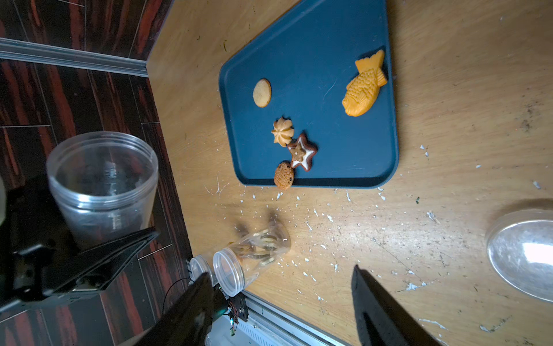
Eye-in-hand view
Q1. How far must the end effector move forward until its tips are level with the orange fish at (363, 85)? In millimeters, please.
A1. 159 mm.

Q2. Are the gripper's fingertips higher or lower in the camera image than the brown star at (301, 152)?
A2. In the camera image, the gripper's fingertips appear lower than the brown star at (301, 152).

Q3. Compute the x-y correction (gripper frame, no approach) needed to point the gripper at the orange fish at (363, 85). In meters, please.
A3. Move 0.087 m to the right and 0.072 m up.

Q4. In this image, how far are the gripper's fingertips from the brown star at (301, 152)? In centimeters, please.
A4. approx 19.5 cm

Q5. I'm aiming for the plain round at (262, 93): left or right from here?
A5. Left, as far as I can tell.

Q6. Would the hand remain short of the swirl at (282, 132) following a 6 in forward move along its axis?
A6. Yes.

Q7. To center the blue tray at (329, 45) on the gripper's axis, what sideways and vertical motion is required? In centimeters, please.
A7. Aligning the claw with the blue tray at (329, 45) in the gripper's frame takes 5.8 cm to the right and 11.1 cm up.

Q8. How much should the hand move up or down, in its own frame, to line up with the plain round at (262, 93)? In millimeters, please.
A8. The gripper should go 53 mm up.

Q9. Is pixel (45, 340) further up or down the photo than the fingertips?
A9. Pixel (45, 340) is further down in the photo.

